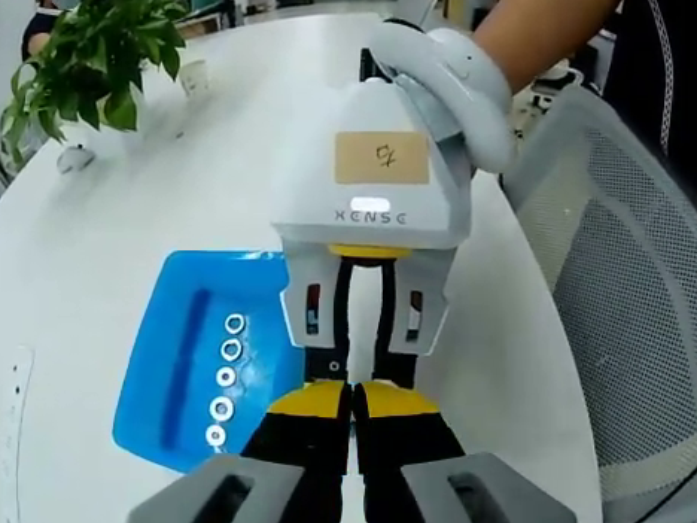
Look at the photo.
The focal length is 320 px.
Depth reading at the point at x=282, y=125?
17.9 in.
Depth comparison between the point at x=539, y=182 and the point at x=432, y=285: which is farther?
The point at x=539, y=182.
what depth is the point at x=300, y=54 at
28.0 in.
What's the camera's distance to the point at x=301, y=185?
3.3 in.
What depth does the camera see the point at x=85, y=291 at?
10.9 in.
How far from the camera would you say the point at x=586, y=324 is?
9.8 in.
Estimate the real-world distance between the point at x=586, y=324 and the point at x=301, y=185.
12.5 in.
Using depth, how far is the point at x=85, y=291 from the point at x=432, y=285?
14.8 in.
